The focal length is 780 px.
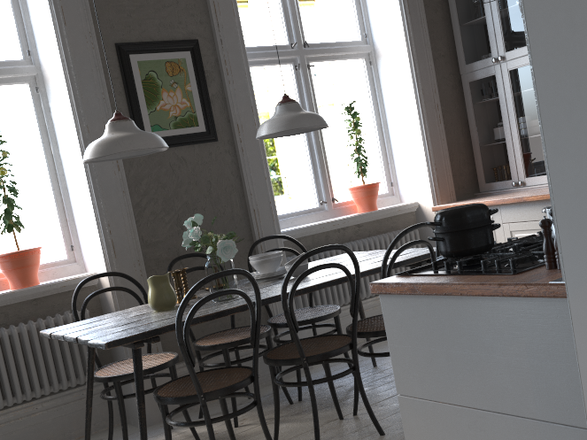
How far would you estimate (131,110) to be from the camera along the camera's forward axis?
181 inches

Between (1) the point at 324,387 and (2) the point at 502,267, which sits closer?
(2) the point at 502,267

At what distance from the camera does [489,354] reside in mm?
2021

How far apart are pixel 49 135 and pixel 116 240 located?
79cm

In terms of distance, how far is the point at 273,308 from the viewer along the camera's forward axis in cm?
497

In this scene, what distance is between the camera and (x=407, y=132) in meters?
5.90

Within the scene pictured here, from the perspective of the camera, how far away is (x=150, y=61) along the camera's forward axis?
4.67 metres

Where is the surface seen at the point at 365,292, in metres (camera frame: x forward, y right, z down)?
(5.55, 0.51, 0.52)

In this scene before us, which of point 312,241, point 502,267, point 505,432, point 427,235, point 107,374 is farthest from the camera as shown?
point 427,235

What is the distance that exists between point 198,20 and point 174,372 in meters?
2.17

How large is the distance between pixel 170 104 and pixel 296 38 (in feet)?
4.46

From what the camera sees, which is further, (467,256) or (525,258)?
(467,256)

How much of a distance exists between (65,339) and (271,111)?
259 inches

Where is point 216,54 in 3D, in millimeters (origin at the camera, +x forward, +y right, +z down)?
(4914, -467, -1011)

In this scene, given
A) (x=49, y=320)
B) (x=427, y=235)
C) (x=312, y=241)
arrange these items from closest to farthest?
(x=49, y=320) → (x=312, y=241) → (x=427, y=235)

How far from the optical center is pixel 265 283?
399 centimetres

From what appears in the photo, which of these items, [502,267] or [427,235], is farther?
[427,235]

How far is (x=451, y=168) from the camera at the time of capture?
233 inches

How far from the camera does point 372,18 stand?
237 inches

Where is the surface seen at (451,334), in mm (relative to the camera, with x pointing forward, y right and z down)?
(2128, 437, 315)

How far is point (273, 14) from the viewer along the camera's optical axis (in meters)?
9.87

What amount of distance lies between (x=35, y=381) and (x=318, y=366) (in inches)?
68.9

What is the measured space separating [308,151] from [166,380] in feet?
6.64
